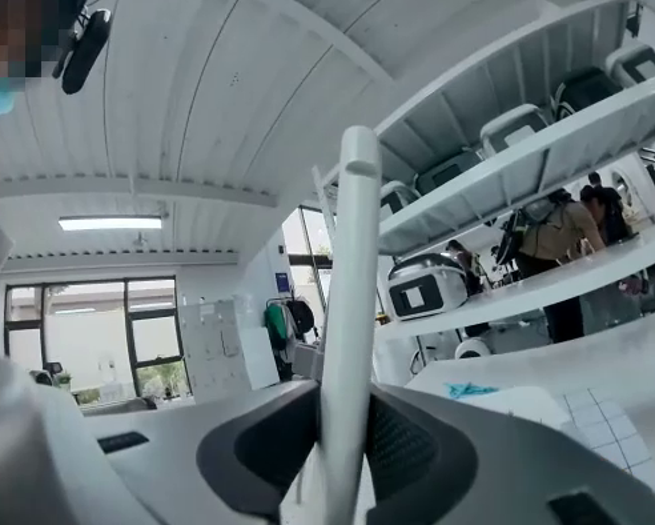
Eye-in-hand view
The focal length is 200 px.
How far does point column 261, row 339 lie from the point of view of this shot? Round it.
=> 115in
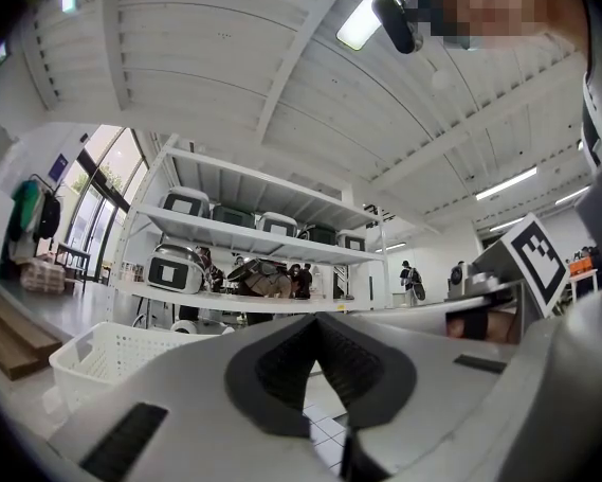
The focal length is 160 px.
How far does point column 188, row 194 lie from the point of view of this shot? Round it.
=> 34in
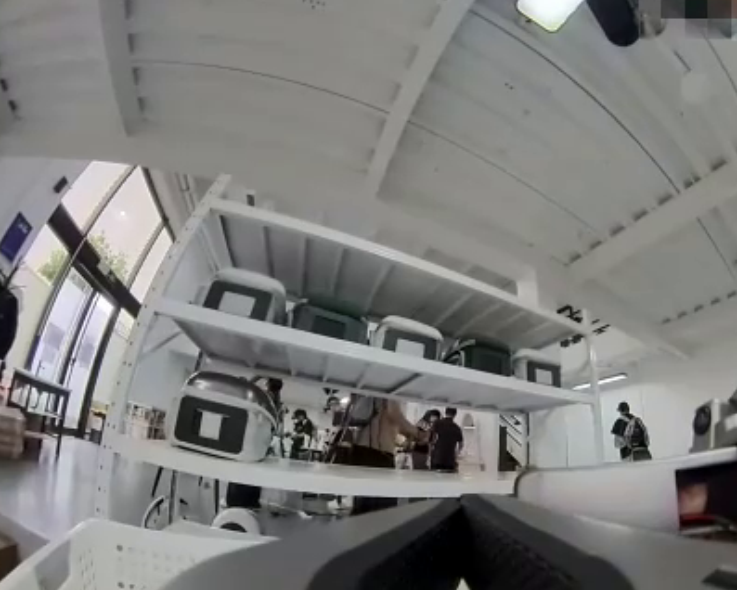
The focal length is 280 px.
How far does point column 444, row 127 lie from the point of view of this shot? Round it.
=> 63in
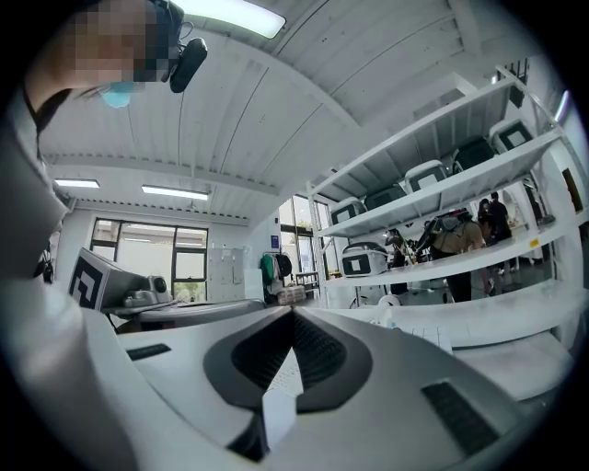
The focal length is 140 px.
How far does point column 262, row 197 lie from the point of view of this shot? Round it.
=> 118in
